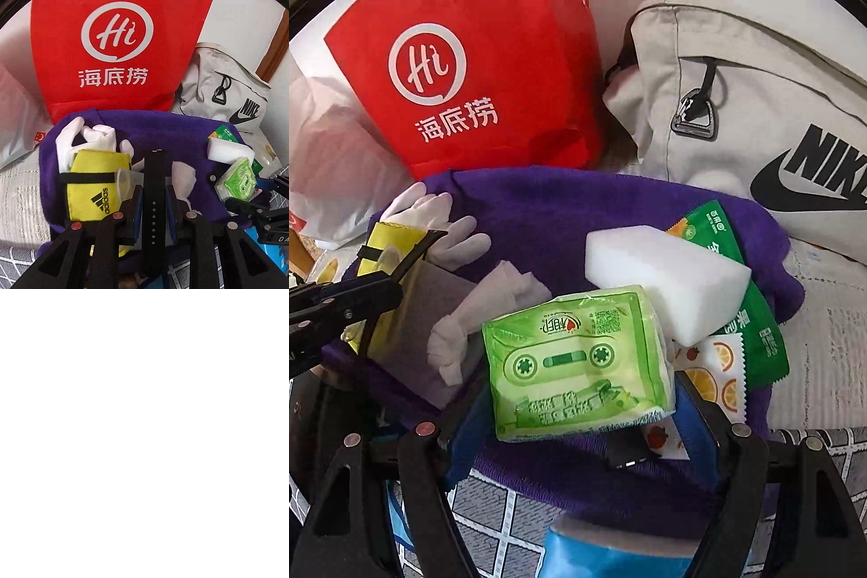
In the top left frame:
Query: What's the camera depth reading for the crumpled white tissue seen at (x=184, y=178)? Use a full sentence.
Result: The crumpled white tissue seen at (x=184, y=178) lies at roughly 166 millimetres from the camera.
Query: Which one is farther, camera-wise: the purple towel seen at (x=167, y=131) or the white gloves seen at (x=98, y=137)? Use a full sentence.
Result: Comparing the purple towel seen at (x=167, y=131) with the white gloves seen at (x=98, y=137), the object at greater depth is the purple towel.
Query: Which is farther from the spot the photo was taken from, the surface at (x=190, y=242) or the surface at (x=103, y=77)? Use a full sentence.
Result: Between the surface at (x=103, y=77) and the surface at (x=190, y=242), the one that lies farther from the camera is the surface at (x=103, y=77).
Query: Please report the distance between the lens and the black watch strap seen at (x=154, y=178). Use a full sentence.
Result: The black watch strap seen at (x=154, y=178) appears at a camera distance of 129 millimetres.
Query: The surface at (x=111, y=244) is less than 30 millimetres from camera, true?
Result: no
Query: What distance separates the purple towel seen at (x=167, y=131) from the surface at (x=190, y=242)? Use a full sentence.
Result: Going straight from the purple towel seen at (x=167, y=131) to the surface at (x=190, y=242) covers 193 millimetres.
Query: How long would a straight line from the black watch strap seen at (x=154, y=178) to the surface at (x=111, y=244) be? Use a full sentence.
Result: Measured in 3D, the distance from the black watch strap seen at (x=154, y=178) to the surface at (x=111, y=244) is 83 millimetres.
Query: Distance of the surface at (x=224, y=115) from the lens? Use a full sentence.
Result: The surface at (x=224, y=115) sits 254 millimetres from the camera.
